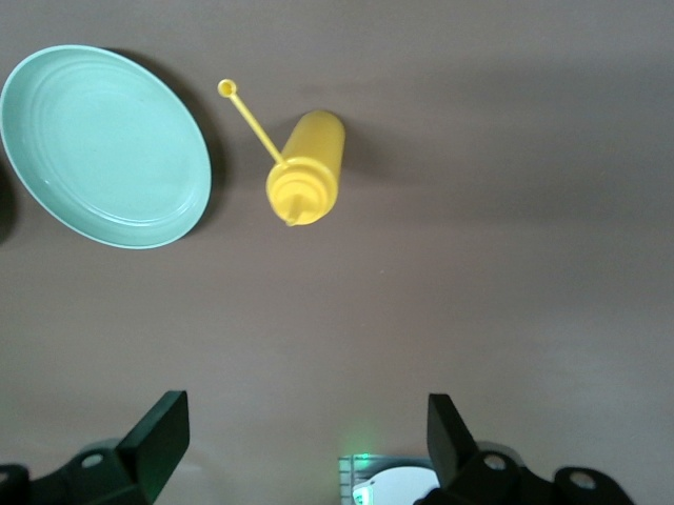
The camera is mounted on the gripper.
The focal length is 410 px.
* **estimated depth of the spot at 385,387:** 57 centimeters
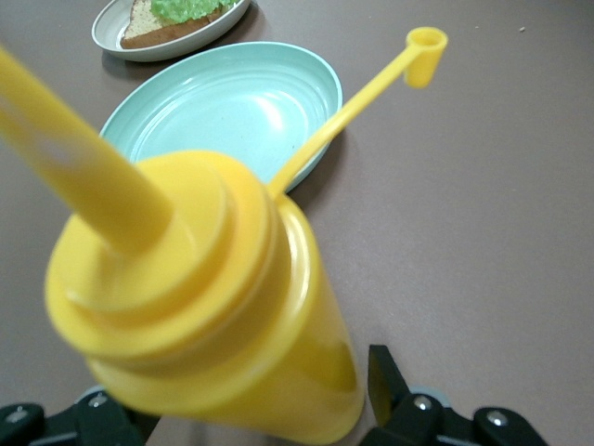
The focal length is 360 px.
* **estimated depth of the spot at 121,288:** 5 centimeters
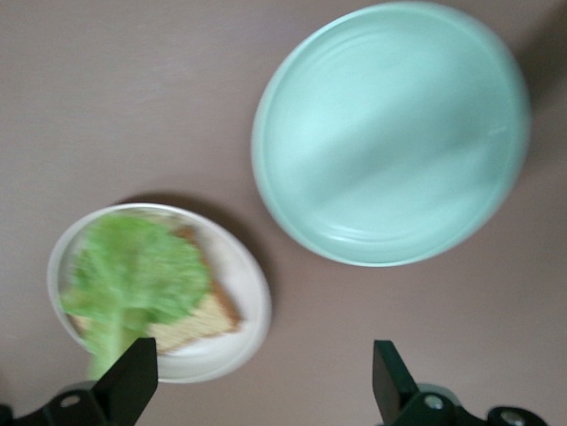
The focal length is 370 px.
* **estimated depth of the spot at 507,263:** 34 centimeters
